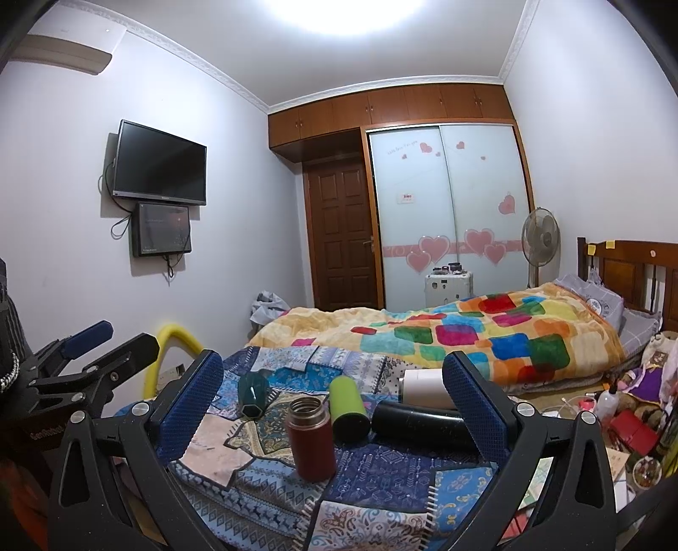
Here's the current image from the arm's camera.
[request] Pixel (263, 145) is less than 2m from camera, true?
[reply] nope
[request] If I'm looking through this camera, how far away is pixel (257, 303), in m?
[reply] 2.11m
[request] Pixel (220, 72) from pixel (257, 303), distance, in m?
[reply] 2.08m
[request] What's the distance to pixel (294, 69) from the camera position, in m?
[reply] 1.77m
